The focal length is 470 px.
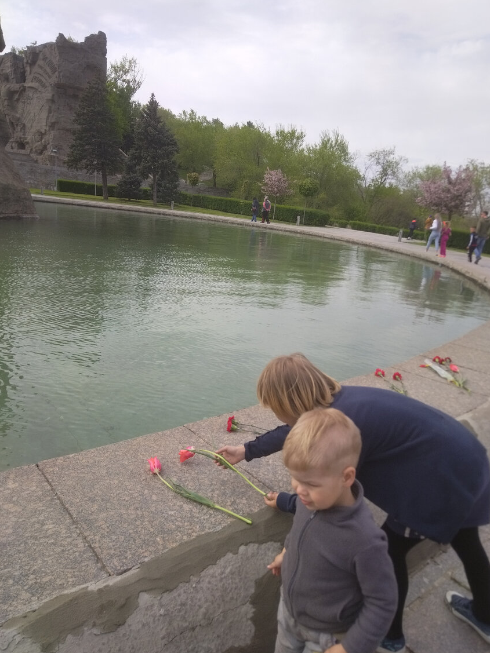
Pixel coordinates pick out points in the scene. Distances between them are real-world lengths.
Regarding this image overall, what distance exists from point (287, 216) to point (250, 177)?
30.5ft

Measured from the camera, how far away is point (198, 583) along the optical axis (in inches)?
58.2

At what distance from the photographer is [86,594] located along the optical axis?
1307 millimetres

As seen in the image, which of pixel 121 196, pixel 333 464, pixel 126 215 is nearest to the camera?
pixel 333 464

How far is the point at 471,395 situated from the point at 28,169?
147ft

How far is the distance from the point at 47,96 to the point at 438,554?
1949 inches

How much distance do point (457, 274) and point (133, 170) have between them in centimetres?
2990

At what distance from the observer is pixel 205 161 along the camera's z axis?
169ft

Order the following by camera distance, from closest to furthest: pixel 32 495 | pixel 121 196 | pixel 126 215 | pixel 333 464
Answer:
1. pixel 333 464
2. pixel 32 495
3. pixel 126 215
4. pixel 121 196

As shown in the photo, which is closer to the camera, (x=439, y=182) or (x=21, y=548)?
(x=21, y=548)

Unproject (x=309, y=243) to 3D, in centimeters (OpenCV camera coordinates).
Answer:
(277, -354, 1980)

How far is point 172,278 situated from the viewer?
848cm

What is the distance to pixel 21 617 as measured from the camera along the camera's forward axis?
122cm

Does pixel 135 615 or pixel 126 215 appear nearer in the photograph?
pixel 135 615

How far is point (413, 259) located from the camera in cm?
1737

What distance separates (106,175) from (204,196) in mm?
8353

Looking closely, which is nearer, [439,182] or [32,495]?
[32,495]

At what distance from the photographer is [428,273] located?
44.8 ft

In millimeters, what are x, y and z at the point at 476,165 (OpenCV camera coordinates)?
(19991, -13929, 39899)

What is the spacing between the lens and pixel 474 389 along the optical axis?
343 centimetres

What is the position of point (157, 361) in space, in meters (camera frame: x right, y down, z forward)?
(-0.82, 0.33, 4.39)

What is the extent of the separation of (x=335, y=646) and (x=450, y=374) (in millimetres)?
2741

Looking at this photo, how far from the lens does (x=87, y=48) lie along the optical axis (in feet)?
138
